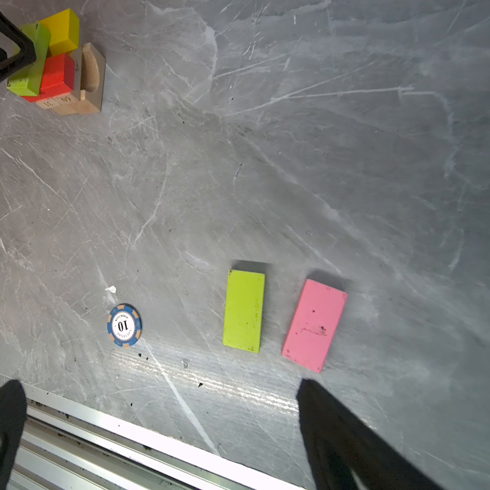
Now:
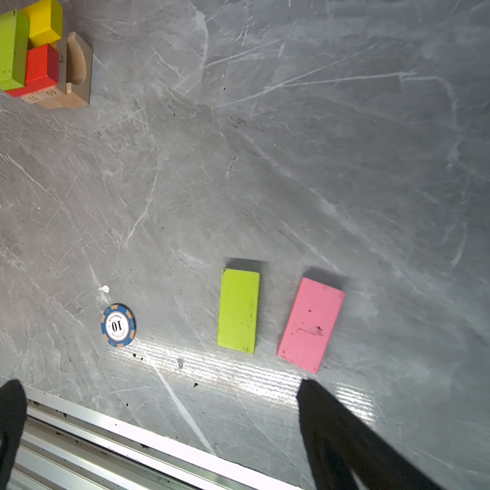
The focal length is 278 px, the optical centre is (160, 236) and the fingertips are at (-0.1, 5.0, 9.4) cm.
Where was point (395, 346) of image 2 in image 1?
[396, 347]
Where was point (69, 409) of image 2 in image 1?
[72, 410]
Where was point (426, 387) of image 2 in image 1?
[427, 387]
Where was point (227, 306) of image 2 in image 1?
[233, 307]
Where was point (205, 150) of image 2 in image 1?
[212, 156]
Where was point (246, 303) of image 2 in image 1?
[252, 303]
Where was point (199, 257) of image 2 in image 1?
[206, 259]
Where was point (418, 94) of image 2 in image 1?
[416, 108]
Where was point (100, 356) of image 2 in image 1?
[105, 356]
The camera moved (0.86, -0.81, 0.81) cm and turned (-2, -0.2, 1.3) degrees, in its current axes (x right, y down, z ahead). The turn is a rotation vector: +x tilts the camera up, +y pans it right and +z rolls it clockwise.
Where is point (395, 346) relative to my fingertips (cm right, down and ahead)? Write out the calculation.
In image 1: (396, 347)
Lens distortion: small
With the camera's turn undone = (396, 347) rotated by (2, 0.2, -1.3) degrees = (397, 331)
Parallax in y = 331 - 346 = -15 px
Pixels from centre = 331 - 236 = 95 px
Depth = (focal length × move down - pixels from centre × move ahead) / parallax = (278 × (-0.81) - 95 × 0.81) / (-15) = (-225.18 - 76.95) / (-15) = -302.13 / (-15) = 20.1 cm
Right of the camera ≈ 17.1 cm
Down from the camera ≈ 7.5 cm
Offset = (right, down, depth) - fingertips = (17.1, 7.5, 20.1) - (-0.1, 5.0, 9.4) = (17.2, 2.5, 10.7) cm
Between the fingers? no
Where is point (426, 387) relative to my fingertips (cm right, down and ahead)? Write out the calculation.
In image 1: (427, 387)
Lens distortion: small
With the camera's turn undone = (427, 387) rotated by (2, 0.2, -1.3) degrees = (427, 369)
Parallax in y = 369 - 387 = -18 px
Pixels from centre = 369 - 236 = 133 px
Depth = (focal length × move down - pixels from centre × move ahead) / parallax = (278 × (-0.81) - 133 × 0.81) / (-18) = (-225.18 - 107.73) / (-18) = -332.91 / (-18) = 18.5 cm
Right of the camera ≈ 17.9 cm
Down from the camera ≈ 9.5 cm
Offset = (right, down, depth) - fingertips = (17.9, 9.5, 18.5) - (-0.1, 5.0, 9.4) = (18.0, 4.5, 9.1) cm
Between the fingers? no
